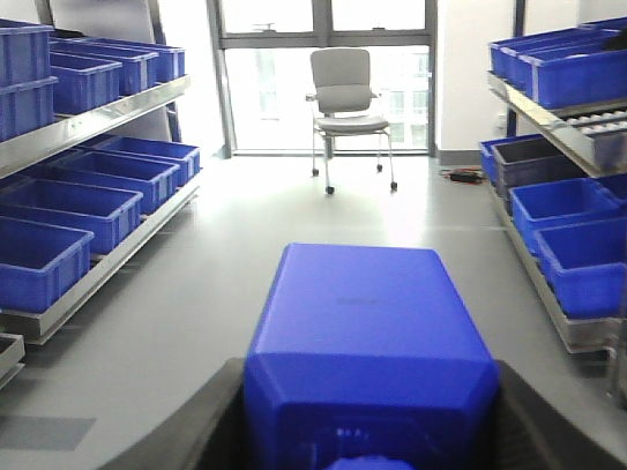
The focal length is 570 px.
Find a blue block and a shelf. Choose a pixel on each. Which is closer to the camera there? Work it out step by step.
Blue block: at (370, 313), depth ~ 11.6 cm
Shelf: at (587, 127), depth ~ 170.8 cm
Depths: 11.6 < 170.8
Answer: blue block
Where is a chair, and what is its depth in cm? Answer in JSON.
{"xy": [346, 87], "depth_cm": 407.4}
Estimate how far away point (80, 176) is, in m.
2.72
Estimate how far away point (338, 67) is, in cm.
405.4
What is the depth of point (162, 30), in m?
3.32
